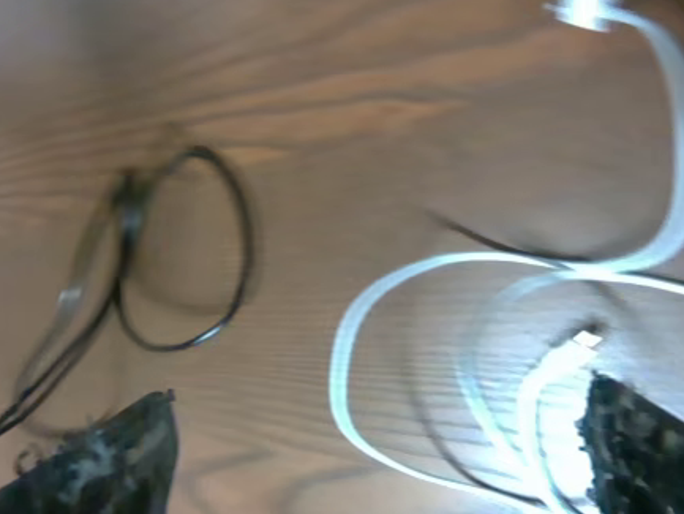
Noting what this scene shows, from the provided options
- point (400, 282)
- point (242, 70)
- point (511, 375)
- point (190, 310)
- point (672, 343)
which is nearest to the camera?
point (672, 343)

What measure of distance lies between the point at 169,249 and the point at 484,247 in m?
0.221

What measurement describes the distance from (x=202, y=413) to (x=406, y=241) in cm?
20.8

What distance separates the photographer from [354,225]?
266 mm

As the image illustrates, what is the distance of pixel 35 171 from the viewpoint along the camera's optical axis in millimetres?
439

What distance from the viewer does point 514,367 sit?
9.00 inches

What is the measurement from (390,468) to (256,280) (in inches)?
5.19

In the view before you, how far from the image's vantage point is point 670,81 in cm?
17.8

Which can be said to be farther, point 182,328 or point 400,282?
point 182,328

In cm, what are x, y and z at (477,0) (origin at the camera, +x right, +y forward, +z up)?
(5.7, 21.2, 10.8)

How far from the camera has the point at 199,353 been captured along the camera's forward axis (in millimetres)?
354

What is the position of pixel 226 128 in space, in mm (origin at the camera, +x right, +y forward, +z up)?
(-68, 307, 76)

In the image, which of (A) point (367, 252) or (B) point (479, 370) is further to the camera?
(A) point (367, 252)

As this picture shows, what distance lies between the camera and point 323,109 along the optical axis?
0.870 ft

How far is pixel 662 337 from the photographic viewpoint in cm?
19.2

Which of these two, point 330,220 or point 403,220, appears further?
point 330,220

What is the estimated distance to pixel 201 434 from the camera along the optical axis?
369 millimetres

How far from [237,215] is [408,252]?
0.381ft

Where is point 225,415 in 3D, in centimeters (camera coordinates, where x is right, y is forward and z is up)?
(-7.9, 35.0, -10.7)

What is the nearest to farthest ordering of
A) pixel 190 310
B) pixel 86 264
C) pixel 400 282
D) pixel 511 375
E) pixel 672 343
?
pixel 672 343 < pixel 511 375 < pixel 400 282 < pixel 190 310 < pixel 86 264

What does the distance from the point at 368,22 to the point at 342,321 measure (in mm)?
152

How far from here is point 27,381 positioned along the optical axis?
514 mm

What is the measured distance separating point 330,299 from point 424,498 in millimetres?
116
